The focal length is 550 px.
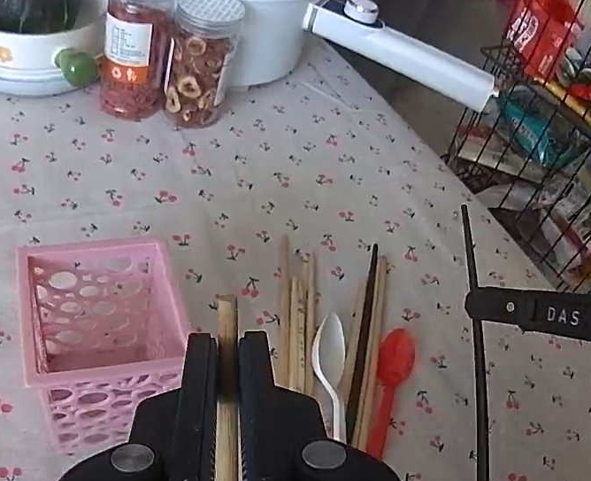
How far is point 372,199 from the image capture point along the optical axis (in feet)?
1.660

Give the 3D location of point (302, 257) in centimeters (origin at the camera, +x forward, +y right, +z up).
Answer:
(43.3, 0.5, -1.3)

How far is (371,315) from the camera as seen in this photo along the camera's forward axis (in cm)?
40.5

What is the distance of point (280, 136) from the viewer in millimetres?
532

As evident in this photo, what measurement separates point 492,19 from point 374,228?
2165 millimetres

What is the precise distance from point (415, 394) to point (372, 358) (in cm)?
4.1

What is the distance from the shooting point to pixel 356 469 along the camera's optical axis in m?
0.079

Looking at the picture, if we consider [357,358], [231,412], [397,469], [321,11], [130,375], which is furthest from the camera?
[321,11]

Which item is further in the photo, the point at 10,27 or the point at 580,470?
the point at 10,27

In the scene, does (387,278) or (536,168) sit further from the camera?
(536,168)

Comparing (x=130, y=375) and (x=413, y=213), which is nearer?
(x=130, y=375)

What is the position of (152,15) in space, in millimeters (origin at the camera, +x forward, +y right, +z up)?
(415, -117, 188)

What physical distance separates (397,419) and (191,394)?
28.7 centimetres

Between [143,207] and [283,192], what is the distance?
126 millimetres

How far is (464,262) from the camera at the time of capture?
48.0cm

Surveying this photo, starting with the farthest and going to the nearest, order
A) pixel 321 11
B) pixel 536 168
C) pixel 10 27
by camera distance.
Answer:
pixel 536 168 > pixel 321 11 > pixel 10 27

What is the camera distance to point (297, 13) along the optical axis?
514 mm

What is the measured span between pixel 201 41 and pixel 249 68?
10.0cm

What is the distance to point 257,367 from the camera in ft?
0.349

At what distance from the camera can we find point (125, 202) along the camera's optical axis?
417 millimetres

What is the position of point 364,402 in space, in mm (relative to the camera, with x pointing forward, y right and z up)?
(349, 48, -107)

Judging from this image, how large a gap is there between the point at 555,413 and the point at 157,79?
1.465ft

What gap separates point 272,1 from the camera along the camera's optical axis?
0.481m
